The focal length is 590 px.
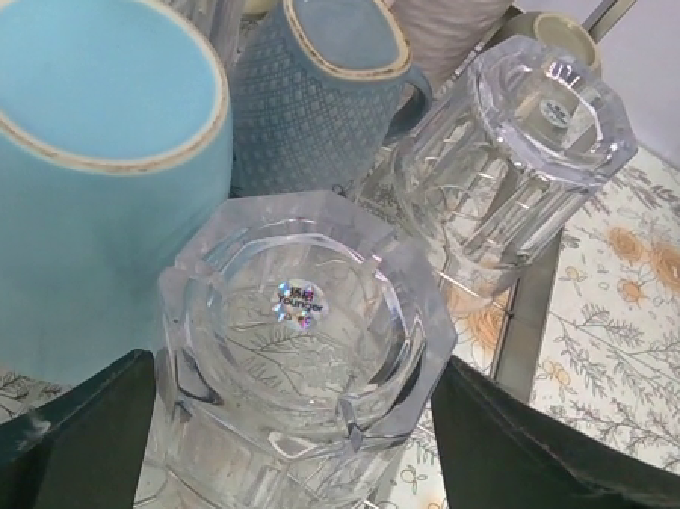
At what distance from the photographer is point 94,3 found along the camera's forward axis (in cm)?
13.5

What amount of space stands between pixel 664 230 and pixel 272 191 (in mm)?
350

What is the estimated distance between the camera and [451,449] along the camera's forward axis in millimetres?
131

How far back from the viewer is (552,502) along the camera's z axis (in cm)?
7.6

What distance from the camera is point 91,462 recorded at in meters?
0.101

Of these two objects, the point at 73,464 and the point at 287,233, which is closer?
the point at 73,464

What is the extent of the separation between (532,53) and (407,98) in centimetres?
5.3

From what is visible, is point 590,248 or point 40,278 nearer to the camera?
point 40,278

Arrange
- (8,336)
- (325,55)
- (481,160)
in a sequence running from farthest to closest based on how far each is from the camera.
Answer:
1. (481,160)
2. (325,55)
3. (8,336)

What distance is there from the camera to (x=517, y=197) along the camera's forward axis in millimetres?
215

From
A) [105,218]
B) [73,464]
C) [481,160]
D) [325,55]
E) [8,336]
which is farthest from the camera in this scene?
[481,160]

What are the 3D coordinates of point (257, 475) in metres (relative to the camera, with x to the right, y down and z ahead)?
(-0.019, 0.050, 0.130)

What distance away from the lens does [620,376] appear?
359mm

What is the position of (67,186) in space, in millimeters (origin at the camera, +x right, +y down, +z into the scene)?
(-55, -14, 116)

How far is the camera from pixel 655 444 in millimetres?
343

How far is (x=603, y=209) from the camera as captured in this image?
434 millimetres

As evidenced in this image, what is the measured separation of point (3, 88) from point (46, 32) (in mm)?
19

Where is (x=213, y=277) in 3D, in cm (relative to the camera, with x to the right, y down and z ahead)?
(-2.8, 0.5, 12.8)

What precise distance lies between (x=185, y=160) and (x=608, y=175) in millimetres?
146

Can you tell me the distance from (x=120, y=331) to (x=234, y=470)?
58 mm

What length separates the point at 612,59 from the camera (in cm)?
47.9

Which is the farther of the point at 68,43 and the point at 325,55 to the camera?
the point at 325,55

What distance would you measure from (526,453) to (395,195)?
17.9 cm
